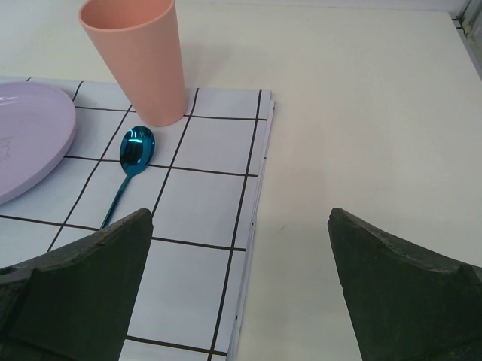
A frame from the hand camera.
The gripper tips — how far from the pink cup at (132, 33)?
Around 19.5 cm, I'd say.
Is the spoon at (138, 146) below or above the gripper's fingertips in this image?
The spoon at (138, 146) appears above the gripper's fingertips in the image.
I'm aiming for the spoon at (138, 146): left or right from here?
Left, no doubt.
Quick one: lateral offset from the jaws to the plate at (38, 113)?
It's 25.9 cm left.
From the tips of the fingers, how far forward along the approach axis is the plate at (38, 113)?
22.1 cm more.
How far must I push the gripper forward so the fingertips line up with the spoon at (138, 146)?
14.0 cm.
